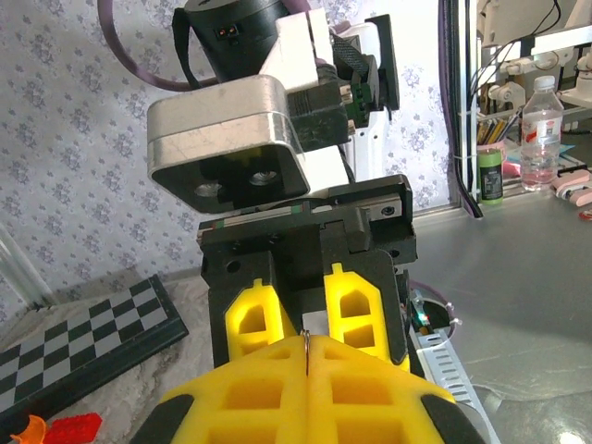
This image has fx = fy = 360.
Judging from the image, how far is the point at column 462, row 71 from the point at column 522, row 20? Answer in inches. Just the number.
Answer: 5.3
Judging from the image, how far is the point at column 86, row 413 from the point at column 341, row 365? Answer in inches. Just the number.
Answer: 24.4
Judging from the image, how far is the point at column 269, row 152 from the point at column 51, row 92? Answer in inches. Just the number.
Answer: 30.0
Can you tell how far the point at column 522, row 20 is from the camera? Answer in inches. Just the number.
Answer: 24.6
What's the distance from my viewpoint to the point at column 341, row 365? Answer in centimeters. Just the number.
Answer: 7.4
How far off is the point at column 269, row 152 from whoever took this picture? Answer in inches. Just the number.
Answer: 4.2
